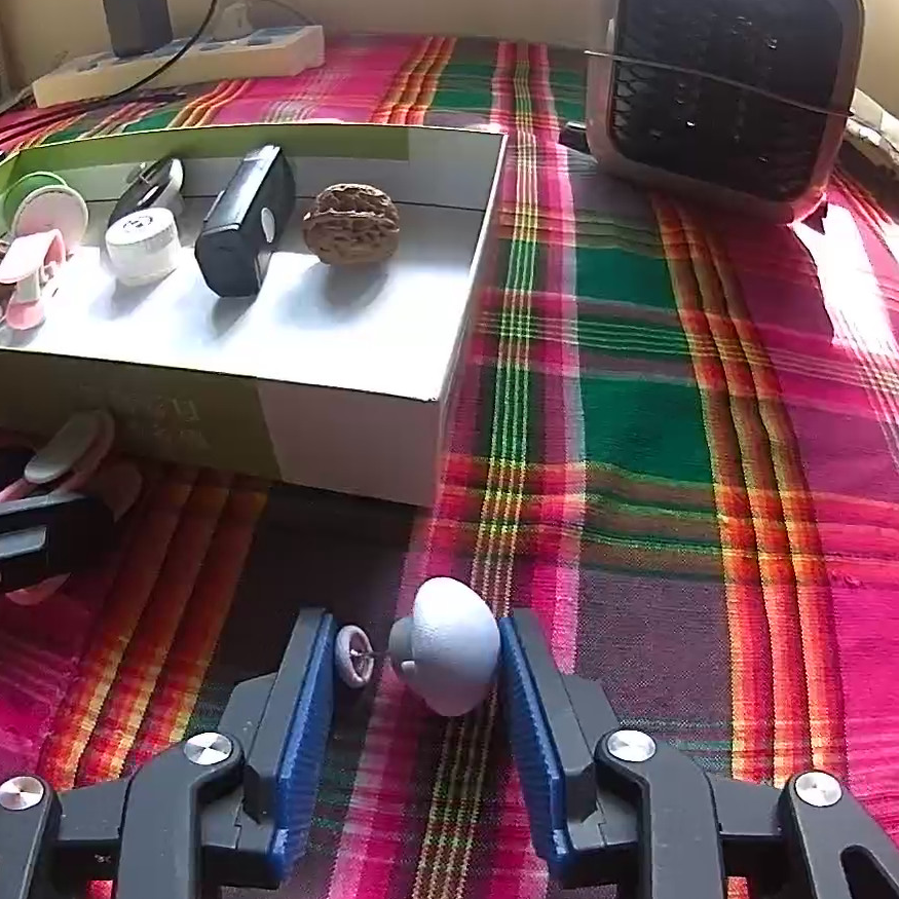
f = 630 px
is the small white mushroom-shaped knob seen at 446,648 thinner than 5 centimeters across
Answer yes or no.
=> yes
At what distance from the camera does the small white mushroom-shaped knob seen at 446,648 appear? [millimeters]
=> 104 millimeters
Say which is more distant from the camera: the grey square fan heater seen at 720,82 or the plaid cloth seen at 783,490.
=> the grey square fan heater
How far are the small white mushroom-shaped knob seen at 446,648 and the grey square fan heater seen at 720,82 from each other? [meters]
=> 0.238 meters
